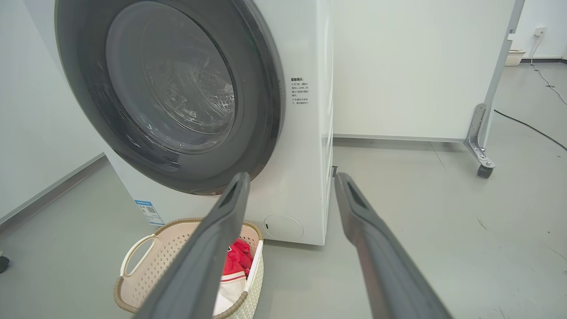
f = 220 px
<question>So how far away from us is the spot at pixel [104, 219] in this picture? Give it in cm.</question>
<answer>It's about 81.0 centimetres away.</answer>
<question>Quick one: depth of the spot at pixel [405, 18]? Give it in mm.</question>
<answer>Roughly 728 millimetres.</answer>
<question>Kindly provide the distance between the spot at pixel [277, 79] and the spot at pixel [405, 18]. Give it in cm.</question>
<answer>It comes to 68.7 centimetres.</answer>
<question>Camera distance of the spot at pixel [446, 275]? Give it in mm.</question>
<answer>Somewhere near 518 millimetres.</answer>
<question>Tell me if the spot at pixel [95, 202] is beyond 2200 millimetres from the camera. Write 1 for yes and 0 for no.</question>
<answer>0</answer>
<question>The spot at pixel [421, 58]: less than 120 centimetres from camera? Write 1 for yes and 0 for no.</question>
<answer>1</answer>
